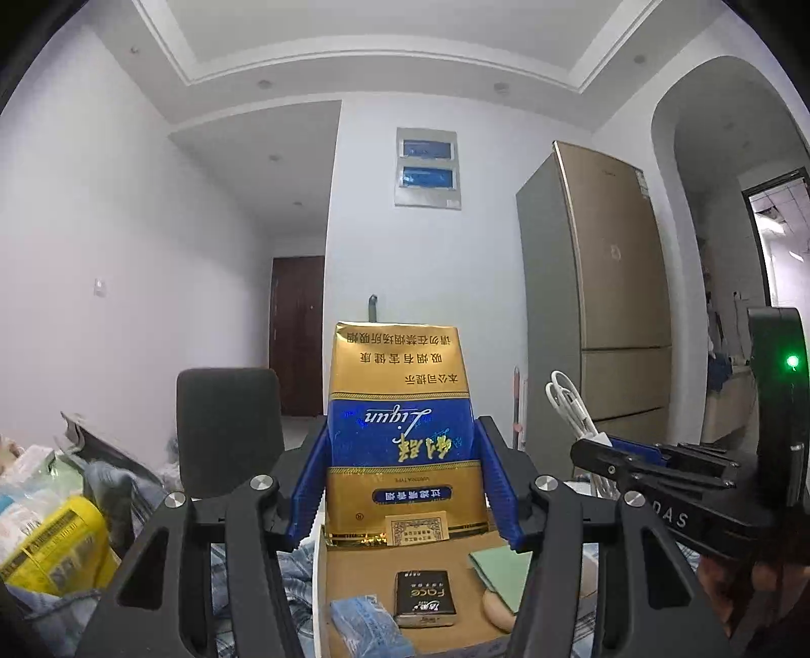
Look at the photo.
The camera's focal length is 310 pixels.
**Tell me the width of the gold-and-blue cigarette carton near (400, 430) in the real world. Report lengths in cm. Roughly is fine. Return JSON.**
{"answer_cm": 5}

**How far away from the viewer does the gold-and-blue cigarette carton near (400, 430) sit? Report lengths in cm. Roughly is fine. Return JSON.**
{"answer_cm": 10}

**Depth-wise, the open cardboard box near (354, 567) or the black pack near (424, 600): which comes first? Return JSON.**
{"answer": "black pack"}

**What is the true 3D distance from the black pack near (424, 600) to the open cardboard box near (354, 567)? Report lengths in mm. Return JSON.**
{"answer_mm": 97}

